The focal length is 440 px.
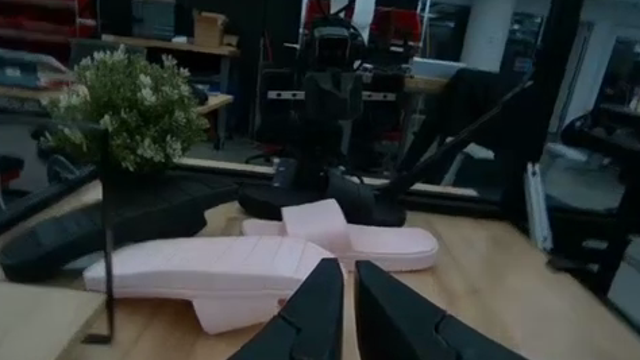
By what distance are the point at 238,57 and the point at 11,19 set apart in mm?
2319

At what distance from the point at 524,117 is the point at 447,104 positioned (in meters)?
1.643

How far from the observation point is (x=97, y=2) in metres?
4.658

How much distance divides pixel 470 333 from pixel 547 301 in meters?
0.526

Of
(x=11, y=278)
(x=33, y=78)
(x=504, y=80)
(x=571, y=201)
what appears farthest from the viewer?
(x=504, y=80)

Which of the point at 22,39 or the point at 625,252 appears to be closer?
the point at 625,252

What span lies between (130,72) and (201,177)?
0.490 feet

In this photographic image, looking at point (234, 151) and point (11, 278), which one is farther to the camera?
point (234, 151)

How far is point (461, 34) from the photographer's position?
16.878ft

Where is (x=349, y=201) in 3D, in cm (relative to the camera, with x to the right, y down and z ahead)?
(4.3, 3.3, 65.1)

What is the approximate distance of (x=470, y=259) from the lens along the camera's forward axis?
23.83 inches

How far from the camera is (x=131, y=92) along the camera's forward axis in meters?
0.509

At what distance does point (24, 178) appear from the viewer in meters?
2.722

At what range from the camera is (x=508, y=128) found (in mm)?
753

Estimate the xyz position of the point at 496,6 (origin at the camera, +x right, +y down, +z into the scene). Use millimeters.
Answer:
(1987, -1958, 5090)

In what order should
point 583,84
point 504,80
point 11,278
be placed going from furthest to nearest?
point 583,84
point 504,80
point 11,278

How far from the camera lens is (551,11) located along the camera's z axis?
2.313 feet

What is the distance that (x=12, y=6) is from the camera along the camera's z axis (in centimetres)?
444.1

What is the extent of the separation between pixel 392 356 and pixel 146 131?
494 millimetres

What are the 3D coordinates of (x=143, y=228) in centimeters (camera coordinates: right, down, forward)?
(-18.9, 5.2, 46.0)

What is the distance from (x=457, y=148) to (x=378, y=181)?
0.160 m

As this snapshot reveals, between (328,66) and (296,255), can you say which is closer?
(296,255)

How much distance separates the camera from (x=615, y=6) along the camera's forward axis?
5.022 metres
